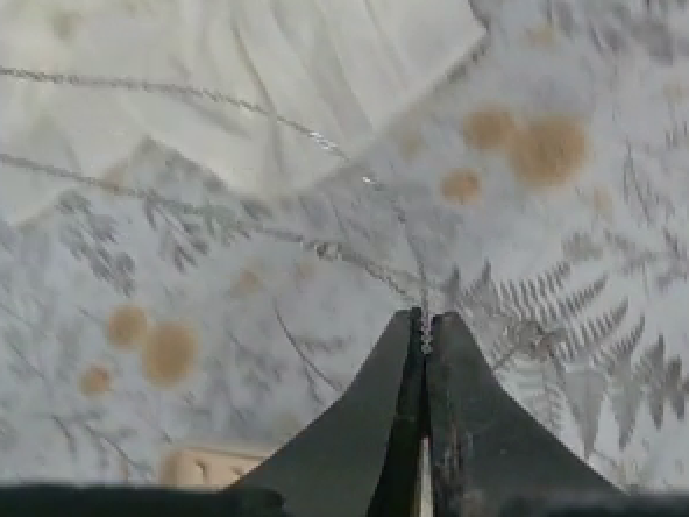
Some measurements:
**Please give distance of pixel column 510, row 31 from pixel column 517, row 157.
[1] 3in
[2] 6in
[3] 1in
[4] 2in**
1

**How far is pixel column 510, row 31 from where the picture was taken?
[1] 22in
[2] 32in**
1

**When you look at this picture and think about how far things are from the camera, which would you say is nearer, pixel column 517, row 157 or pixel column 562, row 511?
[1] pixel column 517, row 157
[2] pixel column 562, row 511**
2

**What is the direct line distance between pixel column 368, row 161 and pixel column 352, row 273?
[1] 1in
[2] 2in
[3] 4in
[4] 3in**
4

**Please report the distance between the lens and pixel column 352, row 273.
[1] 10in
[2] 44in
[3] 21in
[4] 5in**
3

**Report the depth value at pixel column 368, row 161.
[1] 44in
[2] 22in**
2

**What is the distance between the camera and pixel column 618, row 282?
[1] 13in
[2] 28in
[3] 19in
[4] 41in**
3

